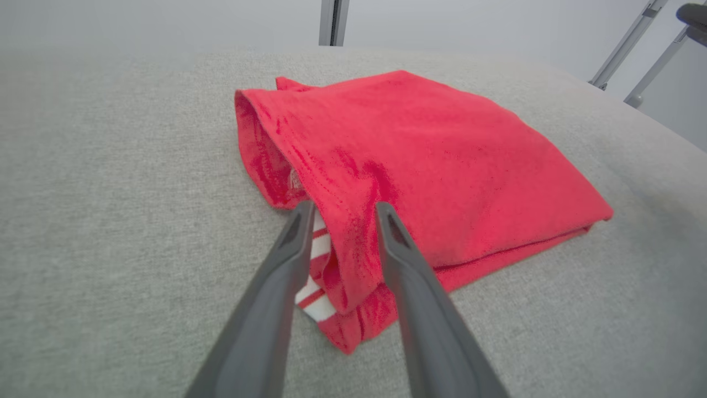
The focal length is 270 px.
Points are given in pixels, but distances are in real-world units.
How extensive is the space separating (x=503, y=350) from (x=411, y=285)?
99 mm

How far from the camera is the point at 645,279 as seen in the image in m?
0.178

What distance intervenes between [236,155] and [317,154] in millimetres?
81

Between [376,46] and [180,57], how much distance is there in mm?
556

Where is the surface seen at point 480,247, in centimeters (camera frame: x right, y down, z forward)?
(7.2, 3.2, 15.3)

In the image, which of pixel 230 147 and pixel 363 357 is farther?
pixel 230 147

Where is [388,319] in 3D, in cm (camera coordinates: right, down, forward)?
(1.7, 6.0, 12.7)

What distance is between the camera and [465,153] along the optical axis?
16.9 centimetres

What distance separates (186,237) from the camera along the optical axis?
0.469ft

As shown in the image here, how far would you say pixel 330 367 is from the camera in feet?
0.387

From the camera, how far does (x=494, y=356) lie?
5.10 inches

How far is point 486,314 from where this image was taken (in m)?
0.145

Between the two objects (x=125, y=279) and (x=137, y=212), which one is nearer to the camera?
(x=125, y=279)

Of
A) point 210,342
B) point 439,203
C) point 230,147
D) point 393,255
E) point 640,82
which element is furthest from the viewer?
point 640,82

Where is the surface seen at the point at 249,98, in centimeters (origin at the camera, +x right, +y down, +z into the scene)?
(-6.1, -5.5, 16.0)

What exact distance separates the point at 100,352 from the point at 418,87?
8.98 inches

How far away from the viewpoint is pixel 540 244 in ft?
0.575

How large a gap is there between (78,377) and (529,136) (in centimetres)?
28.1

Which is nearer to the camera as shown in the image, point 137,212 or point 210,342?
point 210,342

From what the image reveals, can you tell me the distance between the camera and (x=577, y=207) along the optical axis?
182 millimetres

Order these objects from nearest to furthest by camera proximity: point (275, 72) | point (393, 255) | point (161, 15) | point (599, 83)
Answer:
point (393, 255) → point (275, 72) → point (161, 15) → point (599, 83)

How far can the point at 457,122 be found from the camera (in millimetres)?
186

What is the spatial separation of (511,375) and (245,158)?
0.607ft
